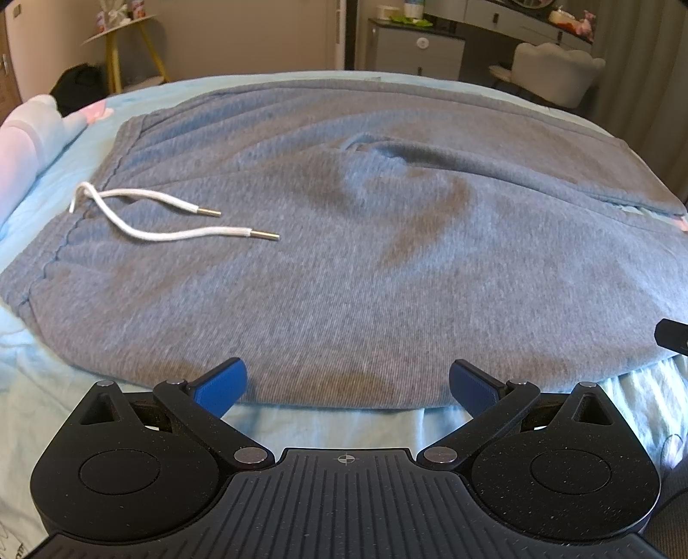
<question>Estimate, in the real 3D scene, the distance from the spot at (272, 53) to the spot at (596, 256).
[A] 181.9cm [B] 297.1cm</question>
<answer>A</answer>
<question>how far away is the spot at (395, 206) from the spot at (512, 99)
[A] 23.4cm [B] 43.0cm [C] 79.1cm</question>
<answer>B</answer>
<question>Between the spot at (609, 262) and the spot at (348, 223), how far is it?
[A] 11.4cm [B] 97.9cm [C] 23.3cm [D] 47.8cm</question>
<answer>C</answer>
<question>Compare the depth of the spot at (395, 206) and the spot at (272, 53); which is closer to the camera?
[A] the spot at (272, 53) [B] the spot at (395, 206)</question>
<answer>B</answer>
